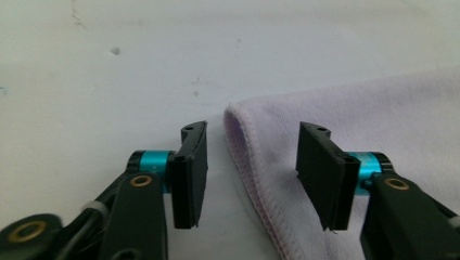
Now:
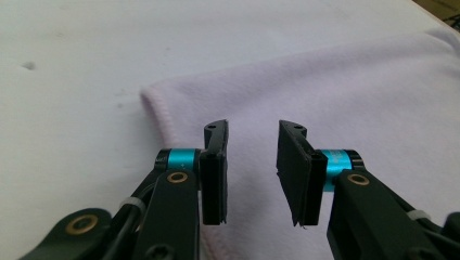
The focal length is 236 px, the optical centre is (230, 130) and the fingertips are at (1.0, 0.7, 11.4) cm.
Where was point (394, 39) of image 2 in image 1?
out of view
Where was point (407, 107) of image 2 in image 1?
out of view
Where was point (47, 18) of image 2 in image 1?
[129, 7]
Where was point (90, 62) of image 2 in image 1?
[168, 50]
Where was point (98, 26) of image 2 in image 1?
[174, 16]
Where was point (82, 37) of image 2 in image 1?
[160, 26]
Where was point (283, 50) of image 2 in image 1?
[355, 48]
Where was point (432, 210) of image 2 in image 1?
out of view
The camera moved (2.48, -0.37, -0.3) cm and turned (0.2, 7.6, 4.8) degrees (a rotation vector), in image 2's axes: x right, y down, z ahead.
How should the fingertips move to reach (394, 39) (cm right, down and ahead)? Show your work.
Match in image 1: out of view, so can't triangulate
Depth by eye ≈ 25.1 cm
Right of the camera ≈ 17.6 cm
Down from the camera ≈ -9.8 cm
From the fingertips = (right, down, depth) − fingertips = (17.6, -9.8, 25.1) − (1.0, 0.7, 11.4) = (16.6, -10.5, 13.7) cm
Would the fingertips close on that exact spot? no
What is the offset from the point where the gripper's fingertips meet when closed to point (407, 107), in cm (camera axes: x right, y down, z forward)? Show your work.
Match in image 1: out of view, so can't triangulate
Depth by eye ≈ 20.7 cm
Right of the camera ≈ 15.7 cm
Down from the camera ≈ -2.0 cm
From the fingertips = (right, down, depth) − fingertips = (15.7, -2.0, 20.7) − (1.0, 0.7, 11.4) = (14.7, -2.7, 9.3) cm
Would the fingertips close on that exact spot? no
